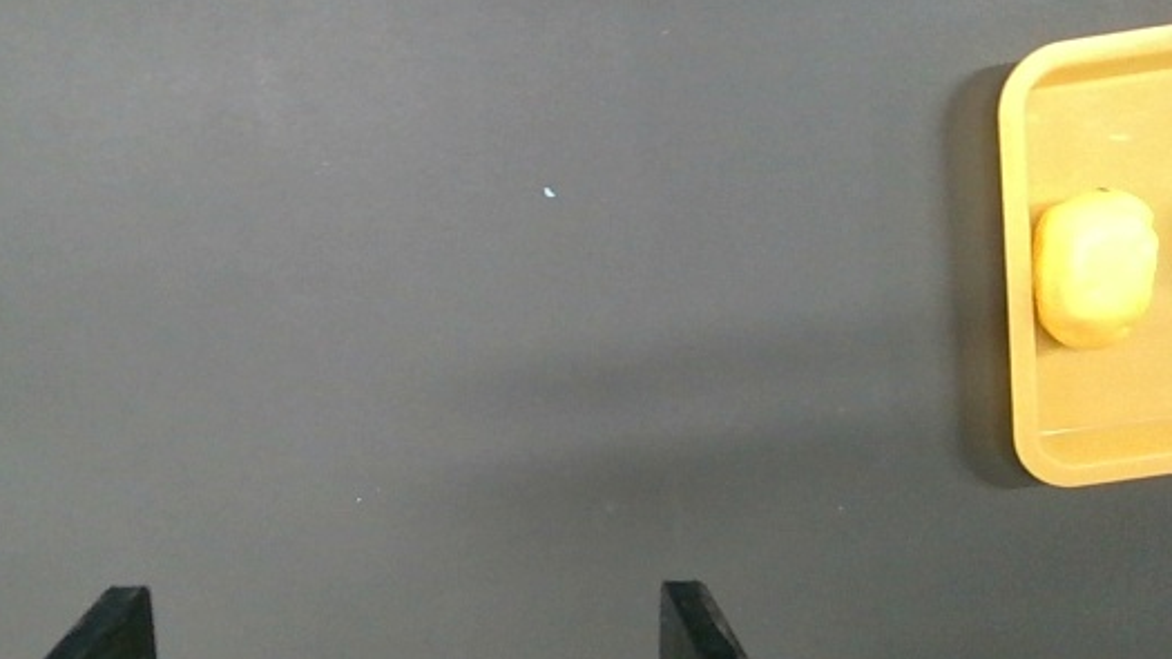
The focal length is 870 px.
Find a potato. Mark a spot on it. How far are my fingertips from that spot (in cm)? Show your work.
Where the fingertips would meet: pixel (410, 640), depth ≈ 16.4 cm
Potato: pixel (1094, 266), depth ≈ 47.7 cm
Ahead = object depth - fingertip depth = 47.7 - 16.4 = 31.3 cm
Right of the fingertips ≈ 36.1 cm
Down from the fingertips ≈ -8.8 cm
Total distance = sqrt(ahead^2 + right^2 + down^2) = sqrt(31.3^2 + 36.1^2 + (-8.8)^2) = 48.6 cm
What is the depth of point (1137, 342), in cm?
52.9
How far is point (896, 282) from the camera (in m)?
0.525
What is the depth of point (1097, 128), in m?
0.508
